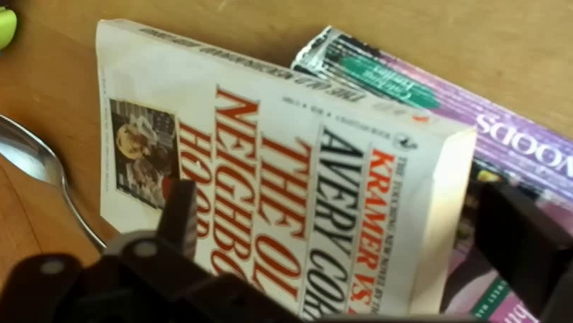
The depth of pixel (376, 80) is 0.179 meters.
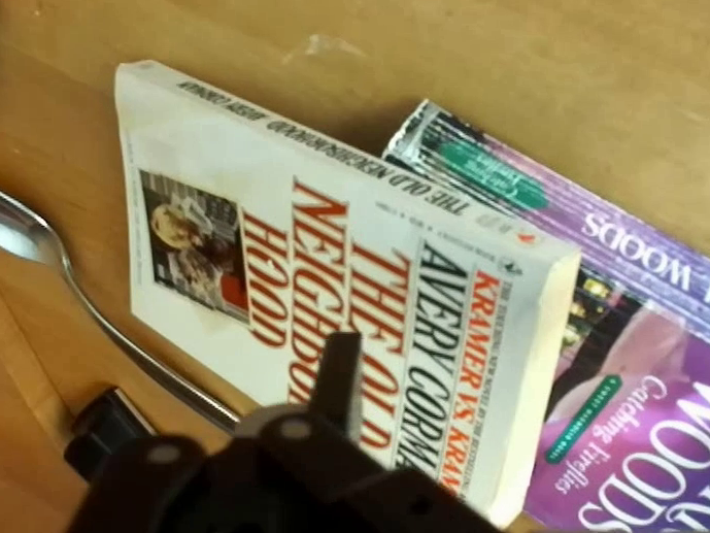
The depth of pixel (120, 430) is 0.415 meters.
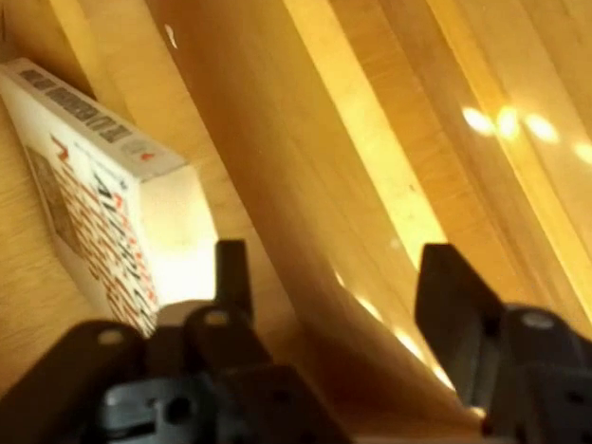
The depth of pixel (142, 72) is 0.385 meters.
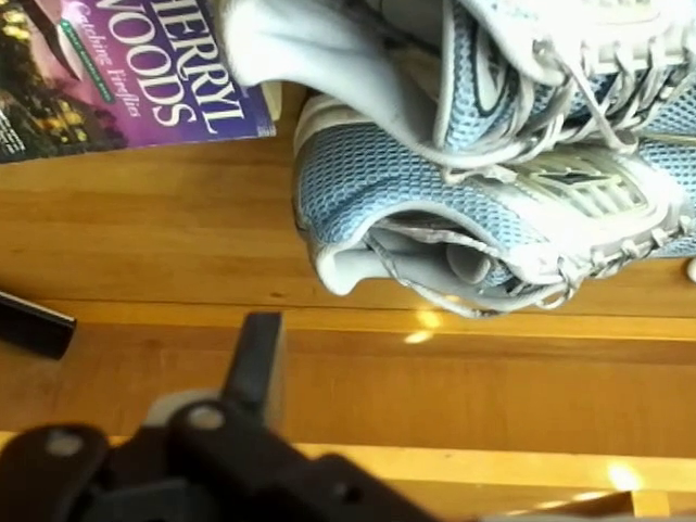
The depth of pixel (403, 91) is 0.295 meters.
